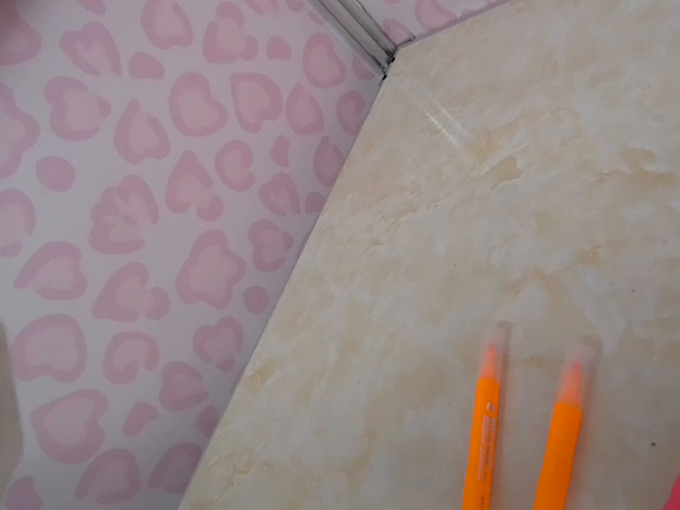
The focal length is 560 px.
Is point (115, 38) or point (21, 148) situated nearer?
point (21, 148)

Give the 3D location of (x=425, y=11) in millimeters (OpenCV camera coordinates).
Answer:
(113, -297, 711)

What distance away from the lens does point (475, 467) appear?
32.5cm

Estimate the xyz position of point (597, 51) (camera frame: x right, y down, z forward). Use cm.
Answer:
(21.2, -15.6, 44.0)

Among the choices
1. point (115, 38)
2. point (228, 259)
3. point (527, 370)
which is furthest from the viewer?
point (228, 259)

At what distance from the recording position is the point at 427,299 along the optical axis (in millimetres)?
448

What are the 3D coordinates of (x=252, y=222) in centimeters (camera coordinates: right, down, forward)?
(-11.0, -4.0, 71.8)

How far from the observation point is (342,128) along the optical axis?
788 millimetres

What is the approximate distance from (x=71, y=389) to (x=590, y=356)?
1.727 feet

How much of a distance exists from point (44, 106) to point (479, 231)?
46.1 centimetres

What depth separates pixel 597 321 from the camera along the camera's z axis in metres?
0.325

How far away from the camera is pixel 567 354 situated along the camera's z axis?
324mm

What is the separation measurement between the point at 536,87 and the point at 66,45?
482 mm

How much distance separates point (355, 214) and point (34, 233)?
33.2 centimetres

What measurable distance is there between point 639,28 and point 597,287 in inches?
8.48

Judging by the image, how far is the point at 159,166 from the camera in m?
0.651

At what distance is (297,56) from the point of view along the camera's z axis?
74.6 centimetres

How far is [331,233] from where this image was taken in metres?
0.623

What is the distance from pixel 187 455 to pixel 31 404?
18.1 cm

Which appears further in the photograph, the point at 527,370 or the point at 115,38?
the point at 115,38

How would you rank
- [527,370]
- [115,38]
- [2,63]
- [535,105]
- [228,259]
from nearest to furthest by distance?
[527,370], [535,105], [2,63], [115,38], [228,259]

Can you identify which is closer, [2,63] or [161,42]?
[2,63]

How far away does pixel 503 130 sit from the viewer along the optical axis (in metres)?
0.483
